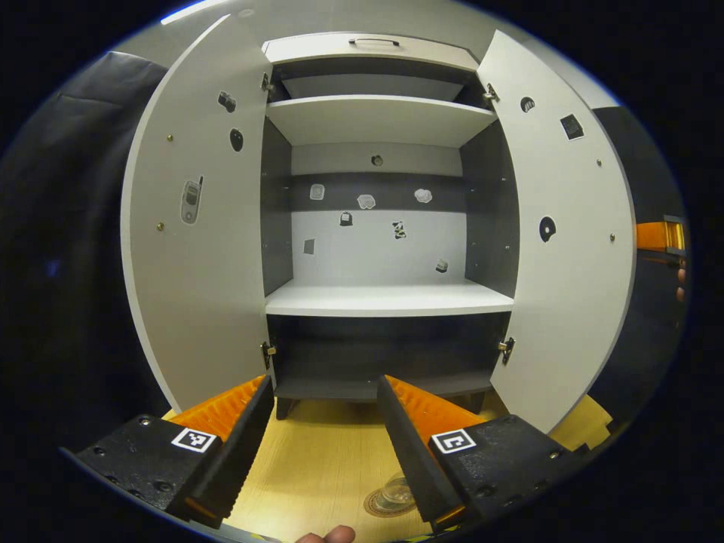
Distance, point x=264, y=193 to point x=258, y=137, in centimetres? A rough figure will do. Around 13 cm, point to point.
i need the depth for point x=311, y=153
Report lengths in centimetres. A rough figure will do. It's 59 cm away.
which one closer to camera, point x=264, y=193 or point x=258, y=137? Should be point x=258, y=137.
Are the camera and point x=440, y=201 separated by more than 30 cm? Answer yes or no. Yes
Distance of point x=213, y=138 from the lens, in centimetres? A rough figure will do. Point x=213, y=138 sits about 20 cm away.
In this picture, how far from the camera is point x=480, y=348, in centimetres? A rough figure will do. Looks like 50 cm.
